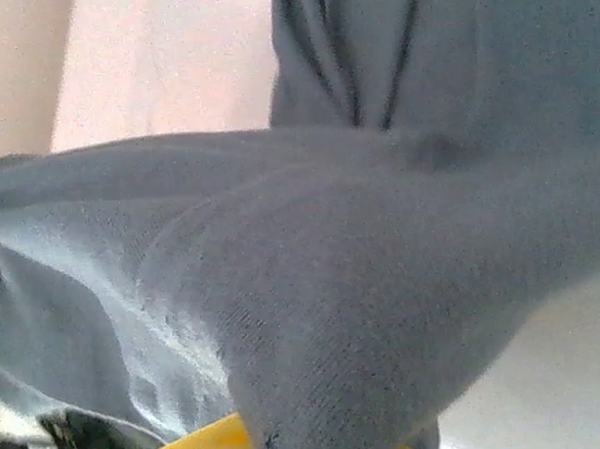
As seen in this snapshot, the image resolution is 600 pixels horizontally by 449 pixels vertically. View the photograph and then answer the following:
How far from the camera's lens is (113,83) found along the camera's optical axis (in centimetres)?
50.9

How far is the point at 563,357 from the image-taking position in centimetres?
22.8

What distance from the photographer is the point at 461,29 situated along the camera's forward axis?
263 mm

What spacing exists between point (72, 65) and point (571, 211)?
0.535 meters

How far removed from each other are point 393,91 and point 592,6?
0.308ft

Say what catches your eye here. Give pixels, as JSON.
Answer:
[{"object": "t-shirt", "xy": [399, 260]}]

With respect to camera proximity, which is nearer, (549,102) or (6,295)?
(6,295)

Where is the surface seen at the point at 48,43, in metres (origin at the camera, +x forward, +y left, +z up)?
(0.629, 0.292, 0.211)

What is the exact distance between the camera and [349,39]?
307mm

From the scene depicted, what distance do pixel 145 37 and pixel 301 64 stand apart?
0.217 meters

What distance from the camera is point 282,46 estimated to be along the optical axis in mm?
337

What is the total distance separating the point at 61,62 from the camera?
643mm

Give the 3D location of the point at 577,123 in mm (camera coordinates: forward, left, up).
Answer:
(221, -111, 41)

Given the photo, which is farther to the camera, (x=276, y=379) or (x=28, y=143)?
(x=28, y=143)

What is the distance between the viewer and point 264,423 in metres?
0.069

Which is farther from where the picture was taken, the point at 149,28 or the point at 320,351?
the point at 149,28

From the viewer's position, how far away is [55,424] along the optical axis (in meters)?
0.467

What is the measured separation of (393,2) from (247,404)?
26.4 centimetres
